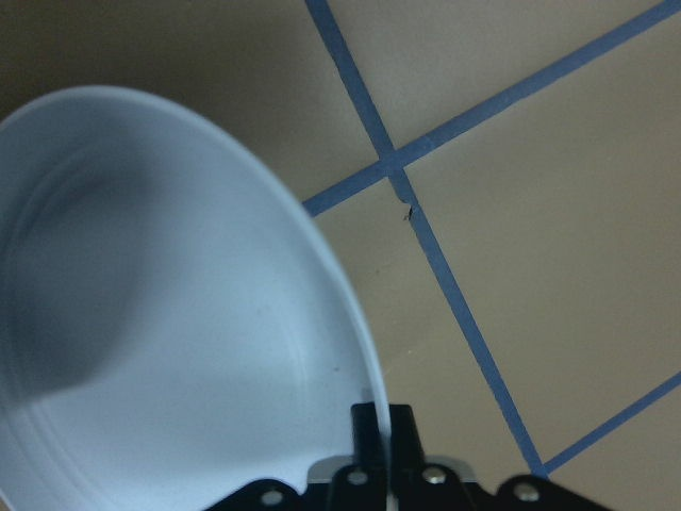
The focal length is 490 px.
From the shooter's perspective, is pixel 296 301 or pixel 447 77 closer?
pixel 296 301

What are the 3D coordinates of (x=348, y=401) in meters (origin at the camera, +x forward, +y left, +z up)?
(0.171, -0.002, -0.050)

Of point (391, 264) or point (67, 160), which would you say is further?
point (391, 264)

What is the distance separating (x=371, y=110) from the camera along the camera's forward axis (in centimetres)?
25.7

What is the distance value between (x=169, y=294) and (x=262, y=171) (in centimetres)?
6.7

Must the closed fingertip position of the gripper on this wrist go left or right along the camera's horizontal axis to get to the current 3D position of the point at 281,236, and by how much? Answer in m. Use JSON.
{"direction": "left", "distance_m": 0.034}

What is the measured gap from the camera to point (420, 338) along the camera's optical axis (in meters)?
0.291

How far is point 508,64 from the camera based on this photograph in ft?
0.883

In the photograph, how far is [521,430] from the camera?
322 millimetres

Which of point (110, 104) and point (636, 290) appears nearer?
point (110, 104)

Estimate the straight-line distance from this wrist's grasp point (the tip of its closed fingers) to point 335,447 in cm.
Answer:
2.5

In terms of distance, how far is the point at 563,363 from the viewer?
0.318 m

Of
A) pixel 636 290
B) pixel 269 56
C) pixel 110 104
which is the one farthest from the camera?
pixel 636 290

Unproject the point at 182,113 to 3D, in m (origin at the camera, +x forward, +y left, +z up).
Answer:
(0.170, 0.055, 0.050)

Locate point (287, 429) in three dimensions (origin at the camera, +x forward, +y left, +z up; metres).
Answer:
(0.187, 0.021, -0.065)

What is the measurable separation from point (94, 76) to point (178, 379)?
142mm

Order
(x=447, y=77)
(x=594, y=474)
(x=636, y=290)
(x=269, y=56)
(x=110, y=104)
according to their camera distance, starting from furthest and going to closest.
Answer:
(x=594, y=474) → (x=636, y=290) → (x=447, y=77) → (x=269, y=56) → (x=110, y=104)

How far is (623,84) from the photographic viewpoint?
28.8cm

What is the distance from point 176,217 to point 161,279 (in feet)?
0.090

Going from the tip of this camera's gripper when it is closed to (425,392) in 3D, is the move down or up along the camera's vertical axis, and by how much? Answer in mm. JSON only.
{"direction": "down", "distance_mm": 24}

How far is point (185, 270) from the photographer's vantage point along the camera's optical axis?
0.191 m

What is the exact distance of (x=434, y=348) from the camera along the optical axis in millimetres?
295

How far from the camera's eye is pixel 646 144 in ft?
0.984

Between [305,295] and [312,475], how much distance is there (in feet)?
0.217

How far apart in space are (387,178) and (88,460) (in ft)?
0.641

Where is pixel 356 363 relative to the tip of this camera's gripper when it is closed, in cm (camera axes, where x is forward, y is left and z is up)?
(0.7, 0.8, 2.1)
